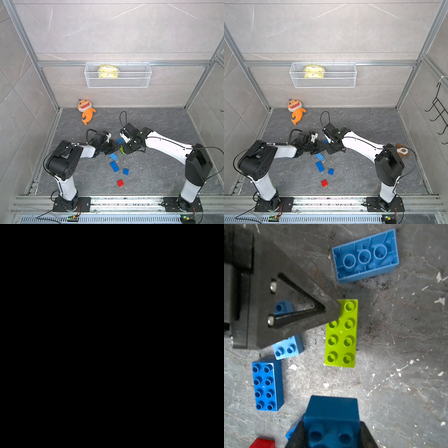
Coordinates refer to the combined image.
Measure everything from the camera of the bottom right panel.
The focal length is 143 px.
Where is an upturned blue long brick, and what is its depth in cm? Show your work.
Position in the image: (366, 257)
Edges: (334, 265), (397, 248)
Apparent size = sqrt((397 - 334)**2 + (265 - 248)**2) = 65 px
Real size ~ 6.6 cm
Distance from the camera = focal length * real size / apparent size = 143 * 6.6 / 65 = 14.5 cm
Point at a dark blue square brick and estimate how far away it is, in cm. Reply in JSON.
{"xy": [331, 415], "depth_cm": 8.5}
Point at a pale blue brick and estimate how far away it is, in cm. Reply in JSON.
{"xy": [288, 348], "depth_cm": 17.7}
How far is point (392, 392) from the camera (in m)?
0.187
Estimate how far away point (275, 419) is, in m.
0.218
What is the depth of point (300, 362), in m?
0.199
